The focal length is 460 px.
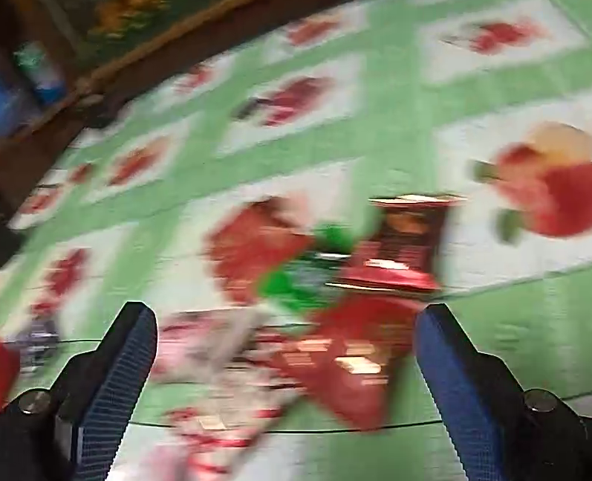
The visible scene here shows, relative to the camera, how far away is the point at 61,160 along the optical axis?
688 mm

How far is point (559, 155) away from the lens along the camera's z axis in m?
0.22

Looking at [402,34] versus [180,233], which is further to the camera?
[402,34]

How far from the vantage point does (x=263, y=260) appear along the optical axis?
0.26 metres

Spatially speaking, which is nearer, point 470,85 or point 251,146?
point 470,85

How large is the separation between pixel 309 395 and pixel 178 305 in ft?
0.42

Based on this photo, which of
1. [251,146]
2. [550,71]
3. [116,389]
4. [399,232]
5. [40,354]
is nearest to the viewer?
[116,389]

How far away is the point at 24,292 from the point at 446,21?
1.668 feet

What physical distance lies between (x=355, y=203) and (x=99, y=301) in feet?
0.68

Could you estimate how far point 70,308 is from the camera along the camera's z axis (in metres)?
0.34

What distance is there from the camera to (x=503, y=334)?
172 millimetres

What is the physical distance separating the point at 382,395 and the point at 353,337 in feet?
0.09

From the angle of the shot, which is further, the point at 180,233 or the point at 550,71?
the point at 180,233

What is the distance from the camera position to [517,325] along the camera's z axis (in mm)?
172

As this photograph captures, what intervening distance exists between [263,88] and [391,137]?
0.22 metres

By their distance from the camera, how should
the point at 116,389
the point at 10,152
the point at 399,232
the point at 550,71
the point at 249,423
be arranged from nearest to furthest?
the point at 116,389
the point at 249,423
the point at 399,232
the point at 550,71
the point at 10,152

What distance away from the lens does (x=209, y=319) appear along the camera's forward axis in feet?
0.77

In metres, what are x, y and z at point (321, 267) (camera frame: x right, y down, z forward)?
(0.013, 0.013, 0.229)

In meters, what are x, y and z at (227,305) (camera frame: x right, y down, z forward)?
(-0.039, 0.038, 0.263)

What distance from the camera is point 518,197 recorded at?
21.7 cm

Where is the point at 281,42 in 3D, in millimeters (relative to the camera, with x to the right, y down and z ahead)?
(-19, -267, 577)

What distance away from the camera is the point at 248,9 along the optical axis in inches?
46.48

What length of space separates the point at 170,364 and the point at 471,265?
156 mm
